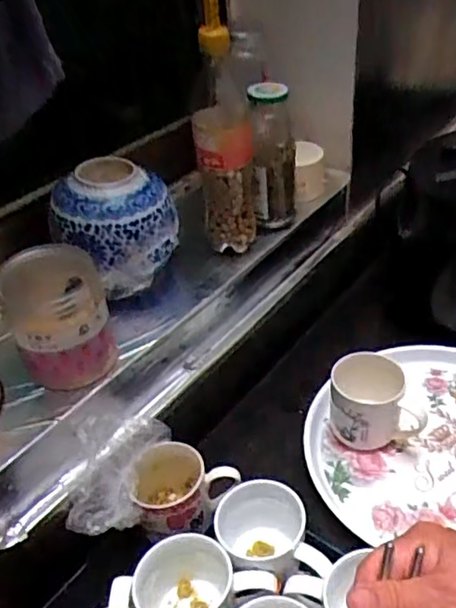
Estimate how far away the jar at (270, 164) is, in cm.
68.7
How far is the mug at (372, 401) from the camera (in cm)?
66.9
